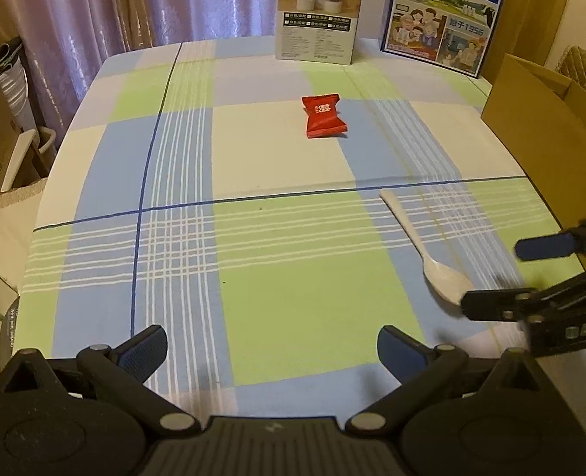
A string stretched from the point at (278, 323) to the point at (159, 354) would measure 12.0 cm.
In camera coordinates, the point at (190, 429) has a depth of 5.6 cm.
From the point at (84, 71) to the point at (190, 429) it is 158.5 cm.
The point at (118, 386) and the point at (377, 233) sit about 26.0 cm from each other.
